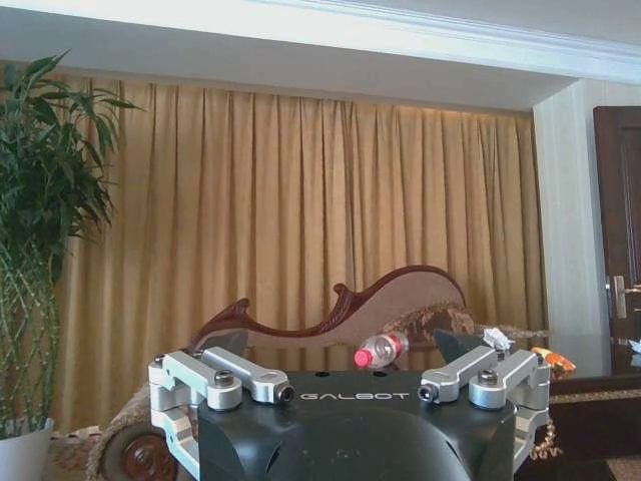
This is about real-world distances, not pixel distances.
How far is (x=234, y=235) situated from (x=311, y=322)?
79.9cm

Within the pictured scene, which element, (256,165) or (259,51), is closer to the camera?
(259,51)

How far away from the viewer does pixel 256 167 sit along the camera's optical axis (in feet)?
9.166

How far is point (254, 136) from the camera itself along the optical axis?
9.236 ft

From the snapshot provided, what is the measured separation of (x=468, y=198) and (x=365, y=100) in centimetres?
113.3

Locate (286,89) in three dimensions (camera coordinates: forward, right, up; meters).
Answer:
(2.768, -0.246, 1.095)

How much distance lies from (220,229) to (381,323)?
1248 millimetres

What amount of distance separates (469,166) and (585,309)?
1.361 meters

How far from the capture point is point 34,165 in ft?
5.849

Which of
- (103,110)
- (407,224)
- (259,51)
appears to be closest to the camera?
(259,51)

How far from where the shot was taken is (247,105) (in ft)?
9.257

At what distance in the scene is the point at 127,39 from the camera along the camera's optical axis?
2064 mm

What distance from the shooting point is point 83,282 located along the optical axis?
2476mm

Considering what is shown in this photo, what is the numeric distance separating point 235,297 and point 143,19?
1.655 metres

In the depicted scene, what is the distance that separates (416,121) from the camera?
3134mm

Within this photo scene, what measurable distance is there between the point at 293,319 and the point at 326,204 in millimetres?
844

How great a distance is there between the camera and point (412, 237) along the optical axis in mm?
3027

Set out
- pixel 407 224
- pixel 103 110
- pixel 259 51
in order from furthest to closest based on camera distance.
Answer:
1. pixel 407 224
2. pixel 103 110
3. pixel 259 51

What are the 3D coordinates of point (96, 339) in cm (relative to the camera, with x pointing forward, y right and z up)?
(245.1, -140.8, -58.7)

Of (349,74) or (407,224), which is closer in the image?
(349,74)

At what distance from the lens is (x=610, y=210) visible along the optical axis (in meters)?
2.273

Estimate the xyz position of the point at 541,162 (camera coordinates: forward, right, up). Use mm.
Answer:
(2776, 1554, 585)

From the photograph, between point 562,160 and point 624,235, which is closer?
point 624,235
